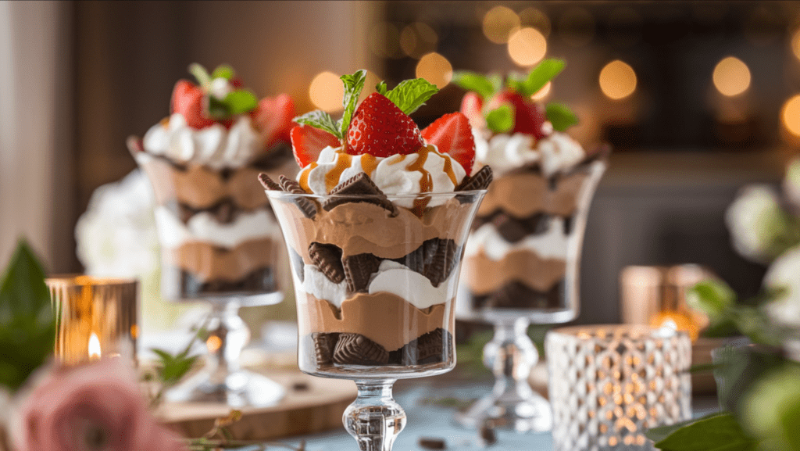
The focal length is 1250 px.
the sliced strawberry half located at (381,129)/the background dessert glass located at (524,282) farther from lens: background dessert glass
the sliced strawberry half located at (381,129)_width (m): 0.032
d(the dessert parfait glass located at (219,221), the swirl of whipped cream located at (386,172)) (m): 0.231
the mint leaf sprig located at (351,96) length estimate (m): 0.064
